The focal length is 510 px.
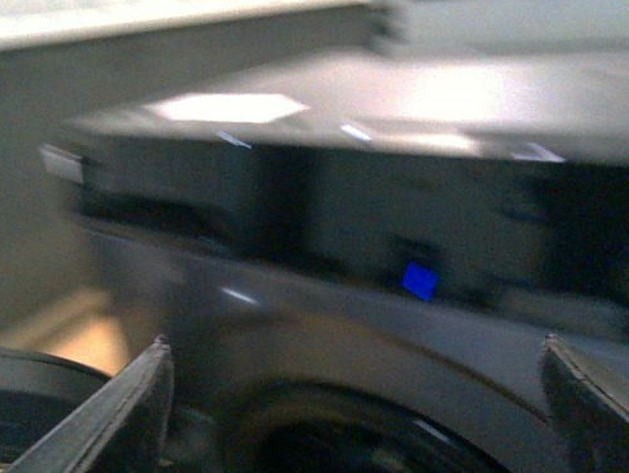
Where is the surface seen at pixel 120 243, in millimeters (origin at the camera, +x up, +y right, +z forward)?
(-6, -176, 451)

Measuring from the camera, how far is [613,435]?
0.08 metres

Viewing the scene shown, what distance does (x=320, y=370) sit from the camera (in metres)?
0.40

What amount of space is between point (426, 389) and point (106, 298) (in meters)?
0.33

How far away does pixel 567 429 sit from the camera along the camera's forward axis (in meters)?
0.09

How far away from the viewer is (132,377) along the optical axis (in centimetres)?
8.5

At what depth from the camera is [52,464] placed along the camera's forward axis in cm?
6.7

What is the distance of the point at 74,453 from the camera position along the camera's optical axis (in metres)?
0.07

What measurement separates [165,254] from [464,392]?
25.9 centimetres

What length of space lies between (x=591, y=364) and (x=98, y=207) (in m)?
0.43

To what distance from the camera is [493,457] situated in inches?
13.17

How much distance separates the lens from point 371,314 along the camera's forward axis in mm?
339

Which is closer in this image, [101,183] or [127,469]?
[127,469]

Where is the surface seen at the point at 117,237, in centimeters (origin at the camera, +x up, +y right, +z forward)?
(-0.1, -17.5, 44.5)

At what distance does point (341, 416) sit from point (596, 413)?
357 millimetres

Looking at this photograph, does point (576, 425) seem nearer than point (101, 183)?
Yes
